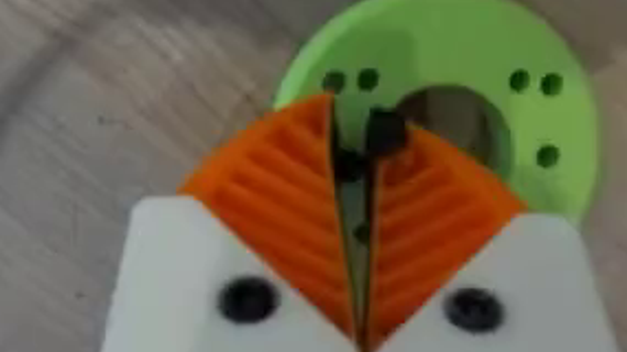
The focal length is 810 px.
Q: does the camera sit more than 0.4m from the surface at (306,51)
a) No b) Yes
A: a
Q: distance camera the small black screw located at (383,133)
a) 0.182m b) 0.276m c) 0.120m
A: a
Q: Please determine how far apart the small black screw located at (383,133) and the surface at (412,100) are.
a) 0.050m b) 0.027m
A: b
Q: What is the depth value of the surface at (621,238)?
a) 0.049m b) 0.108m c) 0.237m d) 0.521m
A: c
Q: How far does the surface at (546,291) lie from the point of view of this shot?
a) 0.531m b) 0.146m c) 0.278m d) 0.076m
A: b
